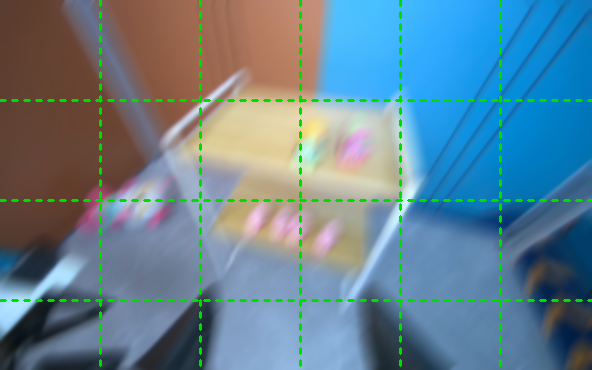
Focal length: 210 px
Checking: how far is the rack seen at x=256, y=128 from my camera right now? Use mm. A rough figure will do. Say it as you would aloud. Three hundred thirteen millimetres
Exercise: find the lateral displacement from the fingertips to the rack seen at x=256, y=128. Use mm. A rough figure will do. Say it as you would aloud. Fifty-two millimetres left
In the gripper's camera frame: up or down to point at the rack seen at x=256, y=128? Up
